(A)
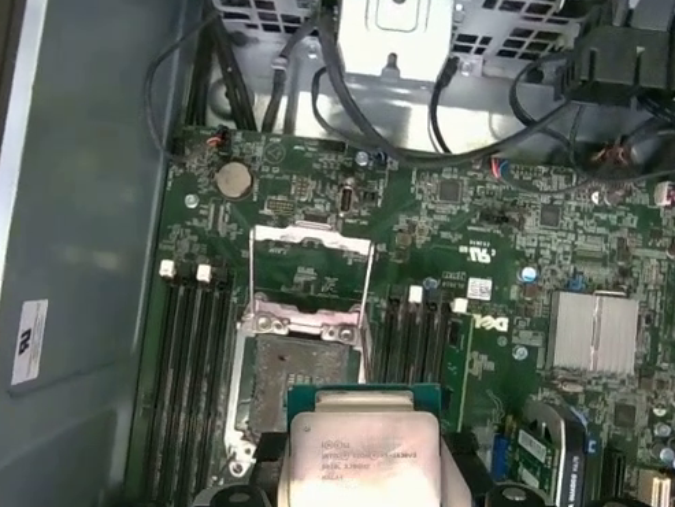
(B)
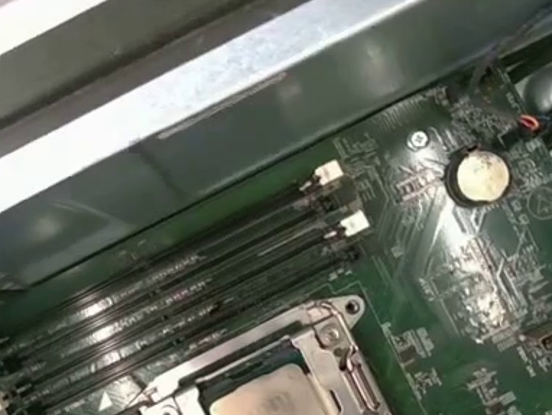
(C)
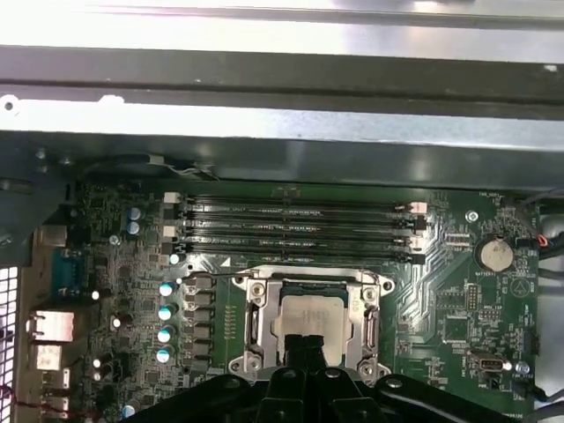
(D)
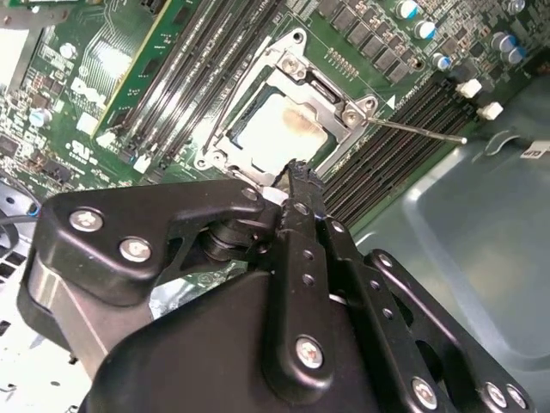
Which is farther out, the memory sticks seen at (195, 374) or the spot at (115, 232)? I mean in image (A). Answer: the memory sticks seen at (195, 374)
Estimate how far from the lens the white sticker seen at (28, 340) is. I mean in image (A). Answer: Maybe 0.199 meters.
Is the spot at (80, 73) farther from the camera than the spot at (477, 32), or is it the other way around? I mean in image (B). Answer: It's the spot at (477, 32).
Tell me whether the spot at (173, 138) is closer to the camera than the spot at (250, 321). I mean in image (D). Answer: No.
